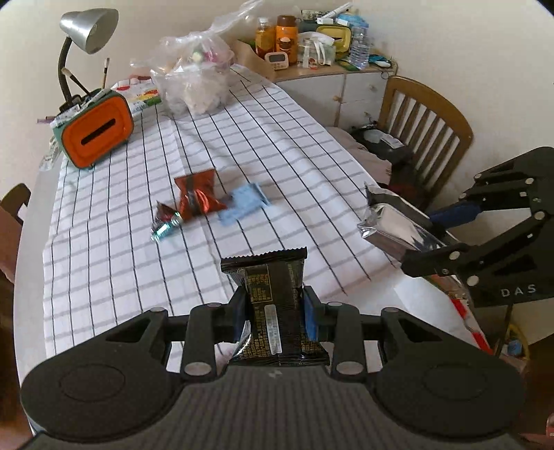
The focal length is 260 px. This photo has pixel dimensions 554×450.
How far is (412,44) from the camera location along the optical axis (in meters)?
0.729

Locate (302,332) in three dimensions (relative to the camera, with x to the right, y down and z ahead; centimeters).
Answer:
(1.4, 5.1, 12.4)

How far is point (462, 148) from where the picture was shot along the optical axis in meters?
0.704

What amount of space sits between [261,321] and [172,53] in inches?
26.15

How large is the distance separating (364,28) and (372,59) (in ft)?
0.480

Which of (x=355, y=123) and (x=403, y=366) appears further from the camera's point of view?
(x=355, y=123)

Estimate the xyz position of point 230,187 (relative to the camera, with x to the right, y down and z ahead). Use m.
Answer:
(-0.080, -0.079, 0.467)

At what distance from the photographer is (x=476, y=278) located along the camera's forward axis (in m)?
0.102

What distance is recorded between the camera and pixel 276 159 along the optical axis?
1.690 ft

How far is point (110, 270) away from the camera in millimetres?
365

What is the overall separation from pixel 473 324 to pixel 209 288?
1.153 feet

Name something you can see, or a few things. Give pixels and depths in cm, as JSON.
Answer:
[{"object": "black packet", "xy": [273, 312], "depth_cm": 13.0}, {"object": "counter", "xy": [139, 276], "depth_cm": 36.2}]

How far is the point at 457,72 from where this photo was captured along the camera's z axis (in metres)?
0.618

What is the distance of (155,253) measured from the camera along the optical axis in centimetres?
38.8

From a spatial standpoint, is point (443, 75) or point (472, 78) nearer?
point (472, 78)

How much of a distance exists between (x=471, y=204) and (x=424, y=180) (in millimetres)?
937

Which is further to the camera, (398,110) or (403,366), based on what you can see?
(398,110)

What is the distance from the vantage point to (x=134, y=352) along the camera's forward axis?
2.38 inches
